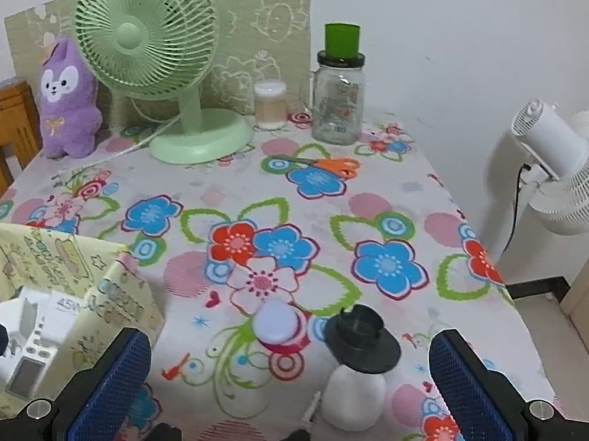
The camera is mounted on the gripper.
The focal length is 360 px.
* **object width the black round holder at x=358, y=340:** 0.045m
